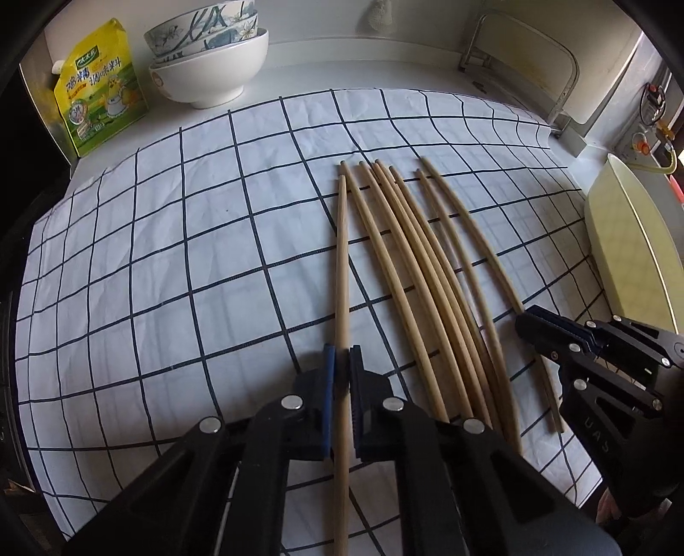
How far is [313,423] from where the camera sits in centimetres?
7.1

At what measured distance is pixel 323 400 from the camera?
0.08m

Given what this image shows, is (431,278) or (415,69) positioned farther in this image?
(415,69)

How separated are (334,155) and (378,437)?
18.7cm

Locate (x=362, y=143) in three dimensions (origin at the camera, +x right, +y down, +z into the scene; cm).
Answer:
(1.8, -11.9, 19.4)

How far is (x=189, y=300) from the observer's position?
13.3 cm

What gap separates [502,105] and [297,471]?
1.355 ft

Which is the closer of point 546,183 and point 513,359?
point 513,359

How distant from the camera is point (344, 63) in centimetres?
28.3

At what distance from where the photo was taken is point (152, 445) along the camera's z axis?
0.10 m

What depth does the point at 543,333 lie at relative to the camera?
120 millimetres

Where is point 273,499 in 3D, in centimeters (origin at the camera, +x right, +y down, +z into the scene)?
(-1.4, 4.4, 4.0)

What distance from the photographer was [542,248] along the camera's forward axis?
0.568 feet

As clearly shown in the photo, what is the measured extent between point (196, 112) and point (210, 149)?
0.11 meters

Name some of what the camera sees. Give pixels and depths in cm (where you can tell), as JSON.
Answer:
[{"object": "yellow seasoning pouch", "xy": [101, 86]}, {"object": "blue-checked white cloth", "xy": [171, 257], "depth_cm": 14.2}]

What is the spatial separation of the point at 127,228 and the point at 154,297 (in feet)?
0.24

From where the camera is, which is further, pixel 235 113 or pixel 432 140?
pixel 432 140

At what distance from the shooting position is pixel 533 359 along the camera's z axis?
13.6 cm
